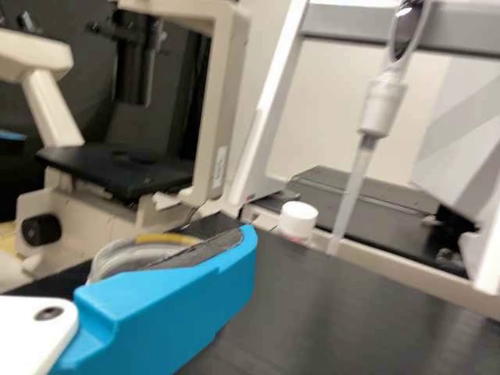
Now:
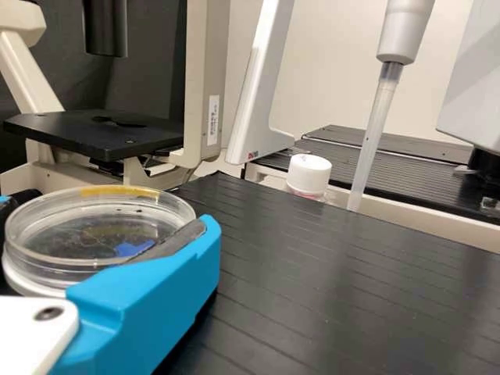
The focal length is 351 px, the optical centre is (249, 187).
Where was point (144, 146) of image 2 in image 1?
[160, 185]
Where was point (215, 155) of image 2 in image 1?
[218, 195]
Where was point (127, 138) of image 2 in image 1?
[145, 177]
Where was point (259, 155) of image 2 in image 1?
[256, 197]
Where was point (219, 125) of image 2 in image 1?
[224, 171]
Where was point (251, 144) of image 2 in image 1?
[250, 188]
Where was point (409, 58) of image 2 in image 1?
[384, 133]
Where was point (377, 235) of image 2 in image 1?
[351, 278]
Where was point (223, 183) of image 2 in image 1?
[225, 222]
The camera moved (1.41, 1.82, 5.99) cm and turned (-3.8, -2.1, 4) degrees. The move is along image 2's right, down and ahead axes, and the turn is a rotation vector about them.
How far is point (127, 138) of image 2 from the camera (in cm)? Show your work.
Same point in image 1: (145, 177)
Lens distortion: small
Without the rotation = (145, 177) rotated by (3.8, 2.1, -4) degrees = (157, 161)
Disparity in x = 157 − 127 = 30 px
Pixels from centre = 157 − 249 = -92 px
Depth = (focal length × move right − pixels from centre × move ahead) ÷ disparity = (351 × 1.41 − (-92) × 5.99) ÷ 30 = (494.91 − (-551.08)) ÷ 30 = 1045.99 ÷ 30 = 34.9 cm
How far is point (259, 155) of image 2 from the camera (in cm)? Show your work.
Same point in image 1: (256, 197)
Lens distortion: small
Without the rotation = (256, 197) rotated by (3.8, 2.1, -4) degrees = (269, 173)
Disparity in y = 173 − 155 = 18 px
Pixels from centre = 173 − 187 = -14 px
Depth = (focal length × move down − pixels from centre × move ahead) ÷ disparity = (351 × 1.82 − (-14) × 5.99) ÷ 18 = (638.82 − (-83.86)) ÷ 18 = 722.68 ÷ 18 = 40.1 cm
